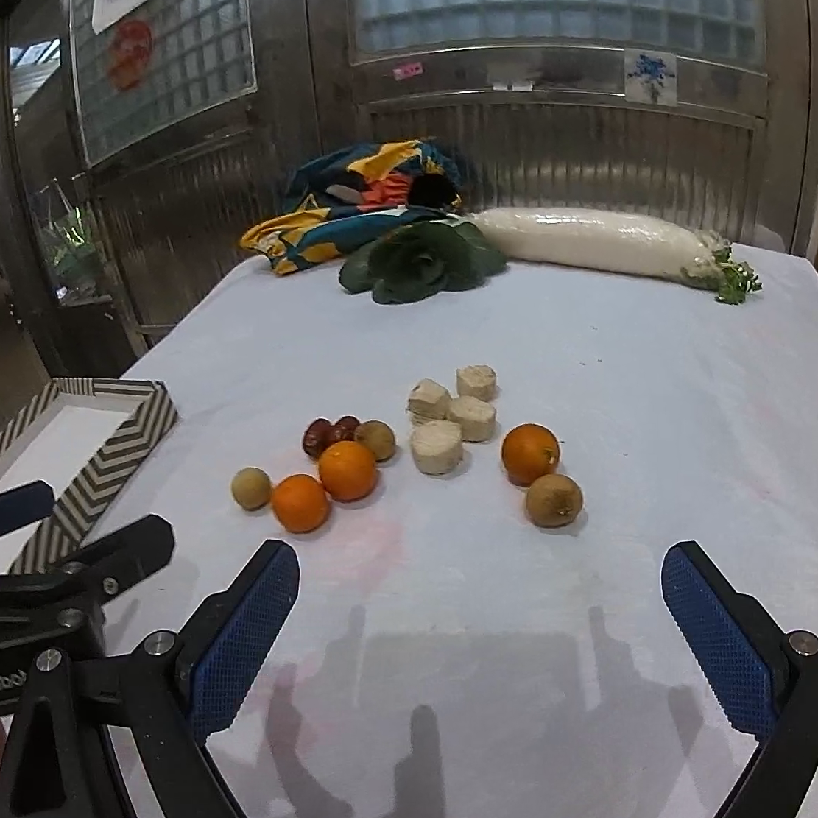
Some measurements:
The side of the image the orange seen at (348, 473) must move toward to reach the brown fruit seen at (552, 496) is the right.
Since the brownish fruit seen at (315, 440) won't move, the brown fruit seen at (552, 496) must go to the left in the image to meet it.
